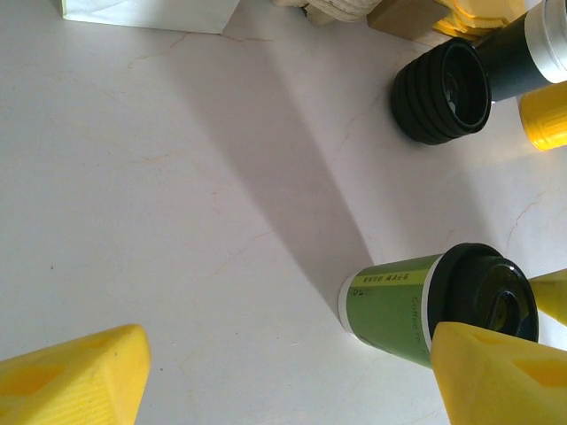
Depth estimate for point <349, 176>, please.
Roughly 0.321 metres
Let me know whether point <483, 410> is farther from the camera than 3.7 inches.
No
